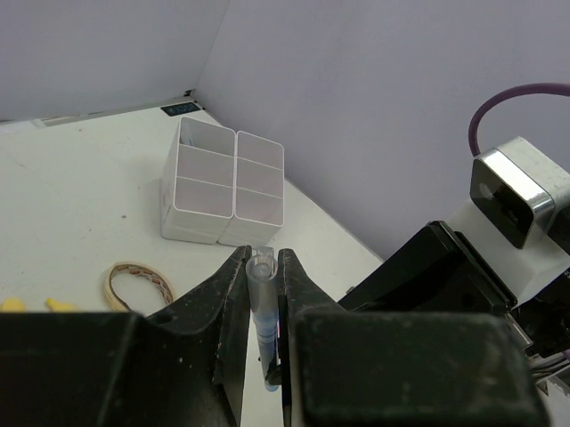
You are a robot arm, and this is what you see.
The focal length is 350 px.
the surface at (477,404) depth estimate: 1.1 inches
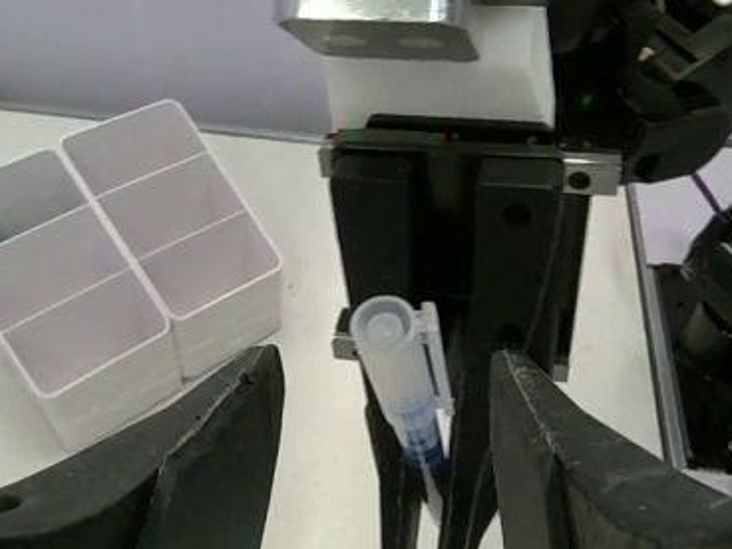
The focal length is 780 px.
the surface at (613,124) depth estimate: 11.1 inches
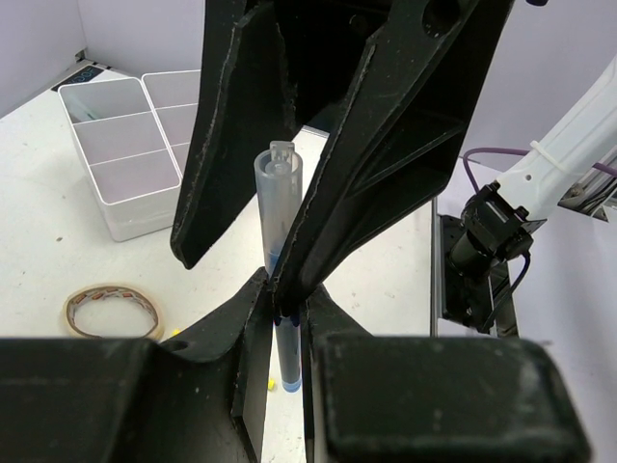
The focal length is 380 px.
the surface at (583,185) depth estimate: 27.8 inches
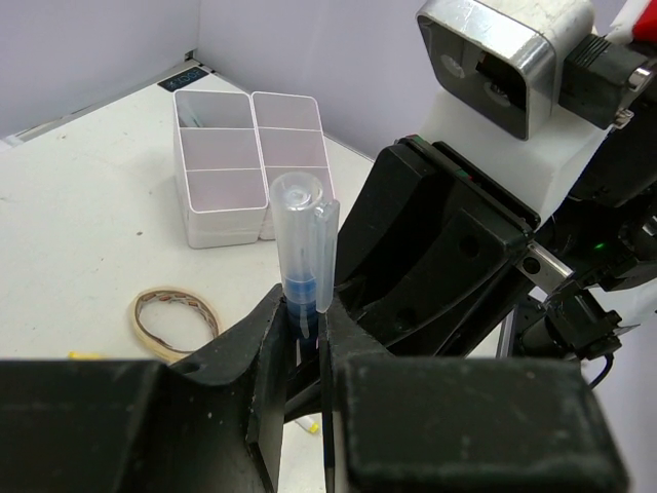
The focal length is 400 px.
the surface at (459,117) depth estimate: 5.7 inches
